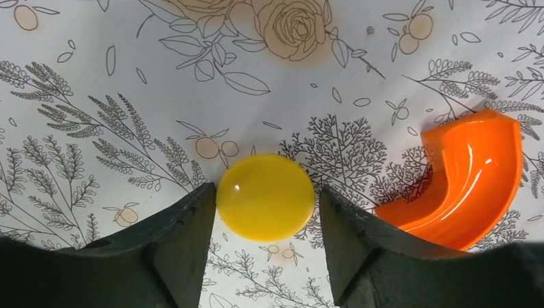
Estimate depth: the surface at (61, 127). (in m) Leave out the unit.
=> 0.137
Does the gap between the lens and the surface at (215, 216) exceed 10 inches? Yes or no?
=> no
